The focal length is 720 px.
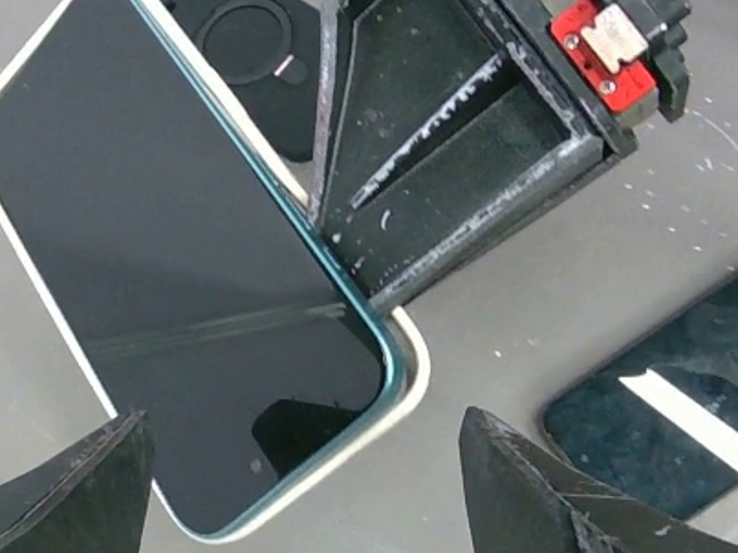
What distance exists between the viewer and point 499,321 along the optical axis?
342 millimetres

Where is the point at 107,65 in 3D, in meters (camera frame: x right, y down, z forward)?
(-0.072, -0.058, 0.195)

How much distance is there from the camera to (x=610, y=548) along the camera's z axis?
79mm

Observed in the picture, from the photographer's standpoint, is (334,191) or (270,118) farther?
(270,118)

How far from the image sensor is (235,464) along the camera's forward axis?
160 mm

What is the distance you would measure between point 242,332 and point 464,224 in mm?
56

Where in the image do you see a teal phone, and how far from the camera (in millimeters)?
(180, 266), 174 millimeters

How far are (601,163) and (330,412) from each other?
8.0cm

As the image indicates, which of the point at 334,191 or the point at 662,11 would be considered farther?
the point at 334,191

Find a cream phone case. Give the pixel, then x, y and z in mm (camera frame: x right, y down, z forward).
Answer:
(411, 387), at (9, 24, 157)

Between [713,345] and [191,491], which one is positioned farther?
[713,345]

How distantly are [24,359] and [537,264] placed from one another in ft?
0.876

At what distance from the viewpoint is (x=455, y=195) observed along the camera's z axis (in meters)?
0.155

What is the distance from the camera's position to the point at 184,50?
0.188 metres

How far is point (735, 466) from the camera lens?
30.6 centimetres

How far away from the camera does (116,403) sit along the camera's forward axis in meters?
0.178

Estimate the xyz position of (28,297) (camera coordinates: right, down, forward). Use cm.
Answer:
(-18.6, 1.1, 37.4)

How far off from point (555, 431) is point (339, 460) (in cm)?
18.4

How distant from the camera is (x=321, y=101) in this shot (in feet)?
0.533
